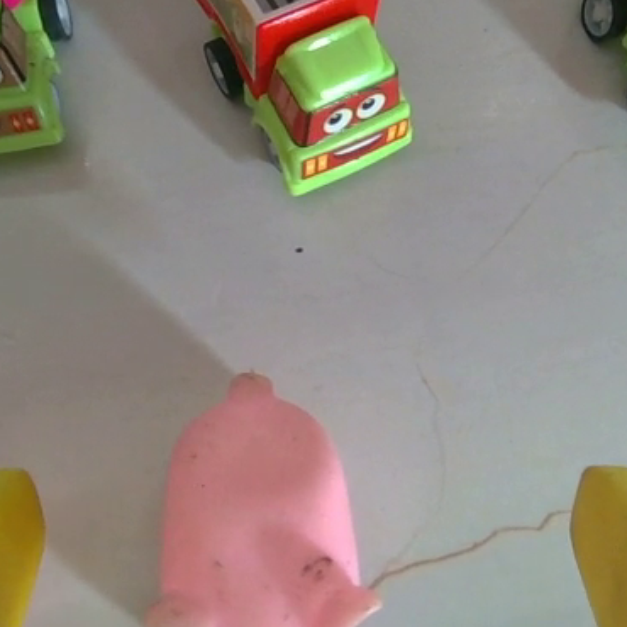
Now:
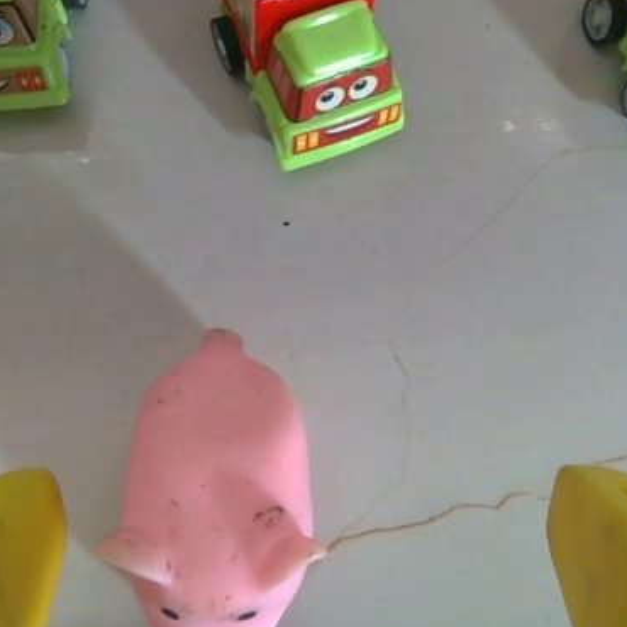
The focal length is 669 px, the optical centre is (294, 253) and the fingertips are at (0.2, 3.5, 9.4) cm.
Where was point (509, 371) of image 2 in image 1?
[539, 386]
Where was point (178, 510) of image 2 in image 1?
[224, 572]
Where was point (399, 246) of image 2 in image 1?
[417, 265]
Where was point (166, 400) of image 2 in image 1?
[200, 455]
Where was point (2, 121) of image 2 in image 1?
out of view
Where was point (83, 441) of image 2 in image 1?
[110, 497]
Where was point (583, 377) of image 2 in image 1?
[614, 385]
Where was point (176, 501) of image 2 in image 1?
[220, 562]
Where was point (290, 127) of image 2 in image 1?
[298, 152]
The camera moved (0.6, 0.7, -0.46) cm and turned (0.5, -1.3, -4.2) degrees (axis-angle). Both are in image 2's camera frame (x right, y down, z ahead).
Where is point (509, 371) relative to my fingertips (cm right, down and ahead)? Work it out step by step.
Match in image 1: (539, 386)
Lens distortion: small
Without the rotation = (539, 386) rotated by (-0.5, 1.3, 4.2) degrees = (546, 412)
Shift in y = 412 - 371 = 41 px
Pixels from centre = 412 - 253 = 159 px
Depth = (focal length × move down - pixels from centre × move ahead) / shift = (669 × 0.7 - 159 × (-0.46)) / 41 = (468.3 - (-73.14)) / 41 = 541.44 / 41 = 13.2 cm
Right of the camera = (x - centre x) × depth / focal length = (509 - 294) × 13.2 / 669 = 4.2 cm
Down from the camera = (y - centre y) × depth / focal length = (371 - 253) × 13.2 / 669 = 2.3 cm
Offset = (right, down, depth) - fingertips = (4.2, 2.3, 13.2) - (0.2, 3.5, 9.4) = (4.0, -1.2, 3.8) cm
Between the fingers? no
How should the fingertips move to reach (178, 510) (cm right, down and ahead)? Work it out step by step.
Match in image 1: (224, 572)
Lens distortion: small
Without the rotation = (224, 572) rotated by (-0.5, 1.3, 4.2) degrees = (216, 573)
Shift in y = 573 - 510 = 63 px
Pixels from centre = 573 - 253 = 320 px
Depth = (focal length × move down - pixels from centre × move ahead) / shift = (669 × 0.7 - 320 × (-0.46)) / 63 = (468.3 - (-147.2)) / 63 = 615.5 / 63 = 9.8 cm
Right of the camera = (x - centre x) × depth / focal length = (178 - 294) × 9.8 / 669 = -1.7 cm
Down from the camera = (y - centre y) × depth / focal length = (510 - 253) × 9.8 / 669 = 3.8 cm
Offset = (right, down, depth) - fingertips = (-1.7, 3.8, 9.8) - (0.2, 3.5, 9.4) = (-1.9, 0.3, 0.4) cm
Between the fingers? yes
